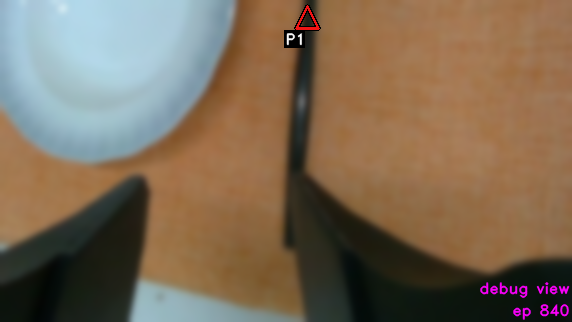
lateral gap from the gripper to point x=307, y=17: right: 1.7 inches
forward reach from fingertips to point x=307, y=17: 4.3 inches
